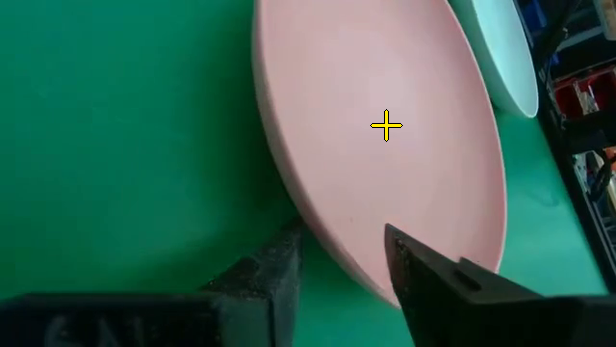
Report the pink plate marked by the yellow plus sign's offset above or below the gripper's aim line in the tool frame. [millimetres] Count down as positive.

-20

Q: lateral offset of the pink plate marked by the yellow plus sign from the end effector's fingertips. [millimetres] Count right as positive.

33

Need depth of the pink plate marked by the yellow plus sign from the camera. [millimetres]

176

